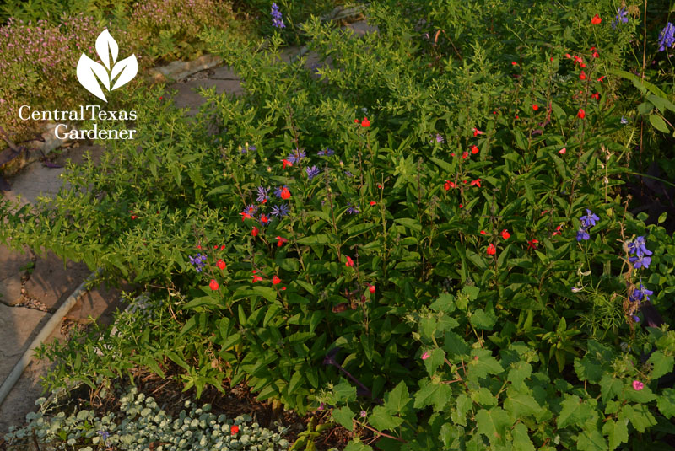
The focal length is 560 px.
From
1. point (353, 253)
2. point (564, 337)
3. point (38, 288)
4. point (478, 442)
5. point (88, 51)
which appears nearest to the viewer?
point (478, 442)

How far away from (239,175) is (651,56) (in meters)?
3.32

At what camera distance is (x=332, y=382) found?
3.09 m

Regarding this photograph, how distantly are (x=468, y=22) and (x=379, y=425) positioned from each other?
3331 millimetres

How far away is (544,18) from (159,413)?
3600 mm

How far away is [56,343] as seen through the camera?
3.25m

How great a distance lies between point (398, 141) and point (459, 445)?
7.23 ft

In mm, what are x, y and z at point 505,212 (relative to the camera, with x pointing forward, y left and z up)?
(3154, -949, 71)

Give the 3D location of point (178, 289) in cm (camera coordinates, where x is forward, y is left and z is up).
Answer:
(372, 106, -43)

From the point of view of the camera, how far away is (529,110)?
11.6 feet

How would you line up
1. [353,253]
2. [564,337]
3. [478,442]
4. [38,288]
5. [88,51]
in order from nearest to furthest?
[478,442]
[564,337]
[353,253]
[38,288]
[88,51]

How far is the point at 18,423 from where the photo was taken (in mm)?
3510

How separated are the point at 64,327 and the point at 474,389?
3.21 metres

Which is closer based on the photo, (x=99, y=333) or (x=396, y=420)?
(x=396, y=420)

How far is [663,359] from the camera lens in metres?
2.23

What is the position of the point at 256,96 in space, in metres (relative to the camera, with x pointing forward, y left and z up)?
(4.39, 0.63, 1.01)

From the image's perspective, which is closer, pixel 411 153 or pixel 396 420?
pixel 396 420

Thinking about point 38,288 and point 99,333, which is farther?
point 38,288

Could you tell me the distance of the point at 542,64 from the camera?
3.58m

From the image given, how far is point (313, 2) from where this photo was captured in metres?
8.05

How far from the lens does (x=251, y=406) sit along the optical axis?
134 inches

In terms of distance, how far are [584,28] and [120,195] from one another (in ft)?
11.2

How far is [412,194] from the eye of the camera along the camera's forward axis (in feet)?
11.1
